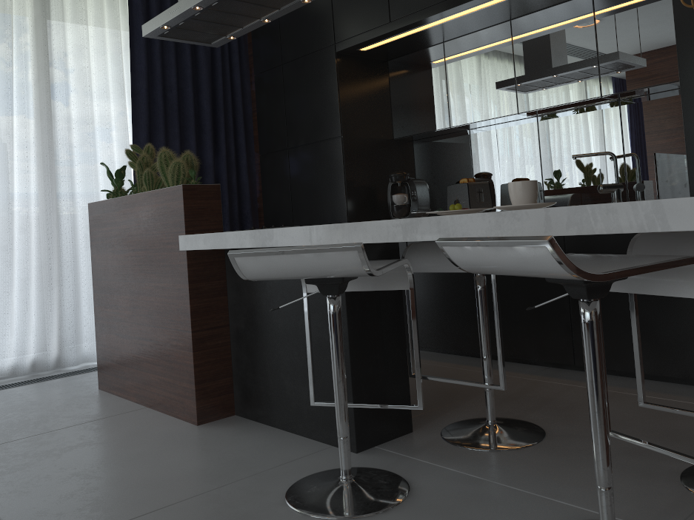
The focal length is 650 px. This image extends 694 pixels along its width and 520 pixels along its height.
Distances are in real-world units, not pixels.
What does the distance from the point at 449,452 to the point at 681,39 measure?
186 cm

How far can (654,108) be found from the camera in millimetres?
3337

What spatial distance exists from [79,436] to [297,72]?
109 inches

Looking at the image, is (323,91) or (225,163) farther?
(225,163)

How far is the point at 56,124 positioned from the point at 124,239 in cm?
141

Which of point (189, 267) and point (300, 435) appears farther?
point (189, 267)

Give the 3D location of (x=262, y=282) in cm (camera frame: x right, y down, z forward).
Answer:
(-33, 9, 255)

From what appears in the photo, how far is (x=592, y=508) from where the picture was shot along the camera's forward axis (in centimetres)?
171

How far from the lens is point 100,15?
4.11m

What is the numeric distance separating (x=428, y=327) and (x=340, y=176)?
44.5 inches

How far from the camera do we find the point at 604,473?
56.9 inches

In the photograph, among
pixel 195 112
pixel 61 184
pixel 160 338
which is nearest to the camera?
pixel 160 338

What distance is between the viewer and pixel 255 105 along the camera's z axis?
4.82 metres

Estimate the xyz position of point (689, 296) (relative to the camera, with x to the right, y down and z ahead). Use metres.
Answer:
(0.73, 0.08, 1.43)

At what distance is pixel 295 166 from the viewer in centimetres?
451

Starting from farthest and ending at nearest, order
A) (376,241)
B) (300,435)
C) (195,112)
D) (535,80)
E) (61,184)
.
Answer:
1. (195,112)
2. (61,184)
3. (535,80)
4. (300,435)
5. (376,241)

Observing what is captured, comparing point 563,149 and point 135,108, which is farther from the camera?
point 135,108

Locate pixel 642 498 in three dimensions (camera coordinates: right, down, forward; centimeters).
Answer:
(76, 61, 175)

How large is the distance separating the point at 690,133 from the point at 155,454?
2373 mm

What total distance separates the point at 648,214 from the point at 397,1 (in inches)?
112

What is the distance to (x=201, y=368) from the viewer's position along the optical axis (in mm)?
2668

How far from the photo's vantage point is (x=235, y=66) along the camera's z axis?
4.74 meters

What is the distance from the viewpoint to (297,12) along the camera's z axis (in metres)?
4.35
